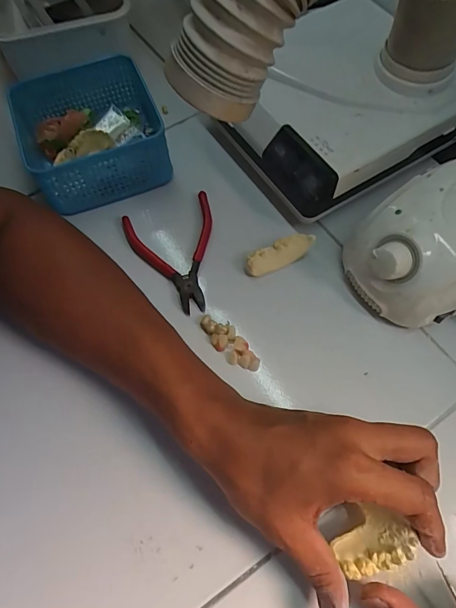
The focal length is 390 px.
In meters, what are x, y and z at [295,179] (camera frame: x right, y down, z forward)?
(0.059, -0.107, 0.335)

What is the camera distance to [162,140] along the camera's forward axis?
35.1cm

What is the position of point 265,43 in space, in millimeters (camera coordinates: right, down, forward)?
(20, -143, 215)

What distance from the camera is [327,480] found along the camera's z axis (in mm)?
222

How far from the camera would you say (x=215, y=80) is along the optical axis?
223 mm

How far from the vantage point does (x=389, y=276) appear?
0.295 metres

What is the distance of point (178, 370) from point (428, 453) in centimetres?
17.0

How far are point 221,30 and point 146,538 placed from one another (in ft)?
1.055

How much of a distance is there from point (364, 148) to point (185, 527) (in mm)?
333

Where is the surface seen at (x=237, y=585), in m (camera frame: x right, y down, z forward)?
(0.006, 0.192, 0.260)

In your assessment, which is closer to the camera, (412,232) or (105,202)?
(412,232)

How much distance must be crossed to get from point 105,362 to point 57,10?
1.143 feet

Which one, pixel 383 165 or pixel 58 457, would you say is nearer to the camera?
pixel 58 457

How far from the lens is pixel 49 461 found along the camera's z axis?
11.49 inches

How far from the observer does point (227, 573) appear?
0.262m

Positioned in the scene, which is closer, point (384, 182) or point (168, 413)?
point (168, 413)

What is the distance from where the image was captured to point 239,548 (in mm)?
269

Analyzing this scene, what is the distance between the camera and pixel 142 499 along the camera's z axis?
0.281m

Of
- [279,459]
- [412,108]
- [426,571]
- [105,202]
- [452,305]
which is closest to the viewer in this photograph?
[279,459]

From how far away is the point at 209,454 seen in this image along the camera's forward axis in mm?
244

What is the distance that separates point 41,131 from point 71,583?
39.5 cm

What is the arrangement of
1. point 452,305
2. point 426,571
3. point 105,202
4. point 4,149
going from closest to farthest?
point 426,571 → point 452,305 → point 105,202 → point 4,149

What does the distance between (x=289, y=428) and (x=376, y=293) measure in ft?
0.469
